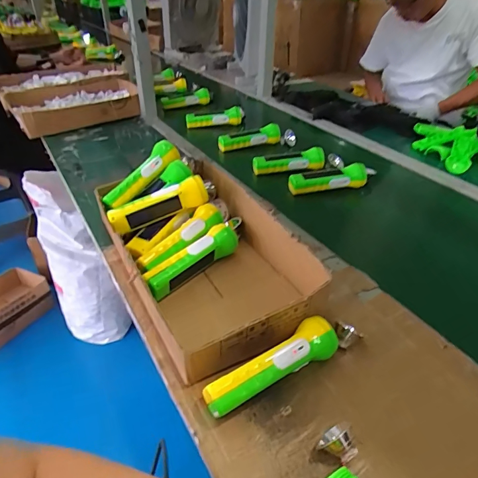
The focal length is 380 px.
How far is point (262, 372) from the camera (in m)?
0.42
